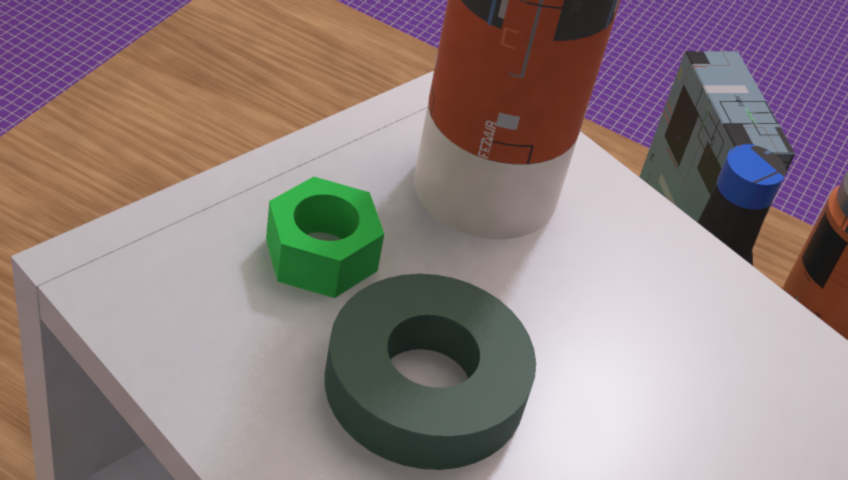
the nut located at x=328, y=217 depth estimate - 48.8 cm
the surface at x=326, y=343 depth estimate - 45.6 cm
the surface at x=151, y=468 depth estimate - 56.3 cm
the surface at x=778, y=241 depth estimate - 95.6 cm
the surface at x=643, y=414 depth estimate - 45.5 cm
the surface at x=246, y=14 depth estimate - 105.4 cm
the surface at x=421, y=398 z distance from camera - 42.1 cm
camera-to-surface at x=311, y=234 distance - 49.3 cm
